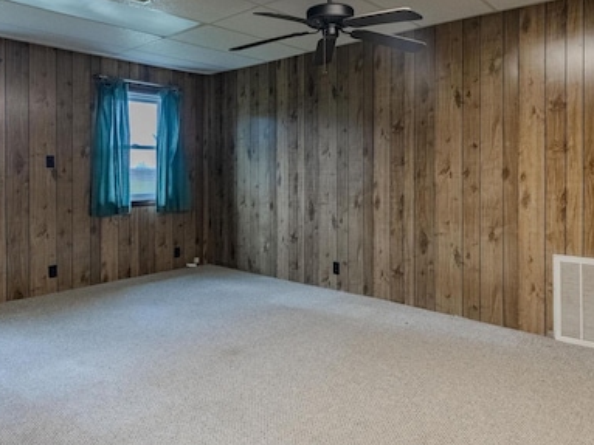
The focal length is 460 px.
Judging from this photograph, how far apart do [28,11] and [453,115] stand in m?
3.45

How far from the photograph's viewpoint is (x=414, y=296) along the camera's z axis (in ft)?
13.6

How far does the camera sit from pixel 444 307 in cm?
393

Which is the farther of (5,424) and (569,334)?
(569,334)

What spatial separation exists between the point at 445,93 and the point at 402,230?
1.26 metres

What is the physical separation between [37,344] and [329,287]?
254cm

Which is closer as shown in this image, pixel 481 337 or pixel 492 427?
pixel 492 427

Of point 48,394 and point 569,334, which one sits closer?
point 48,394

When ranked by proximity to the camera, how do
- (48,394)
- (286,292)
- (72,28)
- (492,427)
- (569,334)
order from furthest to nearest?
(286,292), (72,28), (569,334), (48,394), (492,427)

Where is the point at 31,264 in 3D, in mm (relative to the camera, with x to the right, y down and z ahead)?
(-2567, 384, 4736)

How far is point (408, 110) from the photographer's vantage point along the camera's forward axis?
13.1 feet

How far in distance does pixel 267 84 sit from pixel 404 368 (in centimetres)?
354

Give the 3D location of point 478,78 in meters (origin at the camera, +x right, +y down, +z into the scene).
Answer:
(1.47, -1.17, 3.54)

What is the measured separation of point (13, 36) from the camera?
4.27 meters

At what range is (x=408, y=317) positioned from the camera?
3870 millimetres

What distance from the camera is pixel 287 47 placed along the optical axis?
176 inches

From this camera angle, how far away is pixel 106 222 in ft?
17.2

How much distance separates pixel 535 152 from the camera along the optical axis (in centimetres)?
331

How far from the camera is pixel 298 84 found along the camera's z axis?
486 centimetres

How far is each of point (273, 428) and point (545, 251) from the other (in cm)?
234

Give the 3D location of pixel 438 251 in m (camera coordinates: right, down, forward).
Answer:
(1.22, 0.24, 3.93)

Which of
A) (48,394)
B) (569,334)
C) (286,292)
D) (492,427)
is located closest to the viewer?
(492,427)

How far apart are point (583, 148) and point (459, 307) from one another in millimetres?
1585
